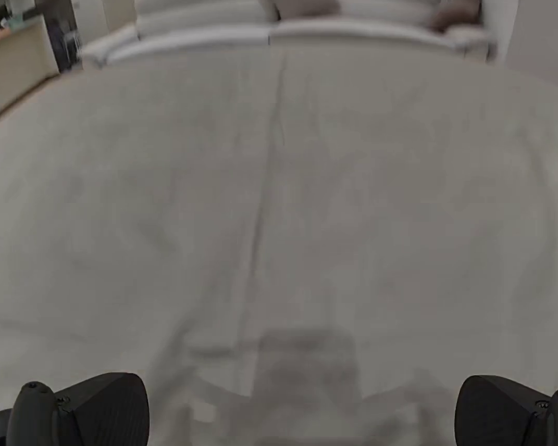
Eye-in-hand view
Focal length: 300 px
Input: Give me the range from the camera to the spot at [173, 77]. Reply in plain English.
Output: The spot at [173, 77] sits 0.508 m from the camera.
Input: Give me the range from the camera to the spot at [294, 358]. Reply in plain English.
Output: The spot at [294, 358] sits 0.143 m from the camera.
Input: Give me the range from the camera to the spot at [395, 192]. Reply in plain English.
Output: The spot at [395, 192] sits 0.232 m from the camera.
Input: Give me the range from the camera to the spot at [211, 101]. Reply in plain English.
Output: The spot at [211, 101] sits 0.392 m from the camera.
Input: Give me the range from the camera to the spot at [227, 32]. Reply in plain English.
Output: The spot at [227, 32] sits 1.600 m from the camera.
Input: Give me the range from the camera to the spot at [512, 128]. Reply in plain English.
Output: The spot at [512, 128] sits 0.322 m from the camera.
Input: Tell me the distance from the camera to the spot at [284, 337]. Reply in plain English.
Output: The camera is separated from the spot at [284, 337] by 0.152 m.
